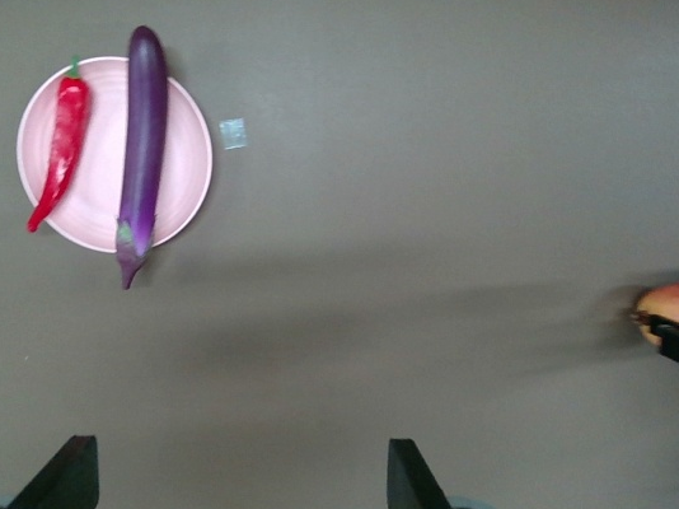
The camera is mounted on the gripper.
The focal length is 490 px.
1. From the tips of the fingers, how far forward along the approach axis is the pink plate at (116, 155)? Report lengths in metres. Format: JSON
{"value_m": 0.375}
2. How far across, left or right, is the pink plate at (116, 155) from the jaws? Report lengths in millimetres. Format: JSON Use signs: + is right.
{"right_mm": -161}
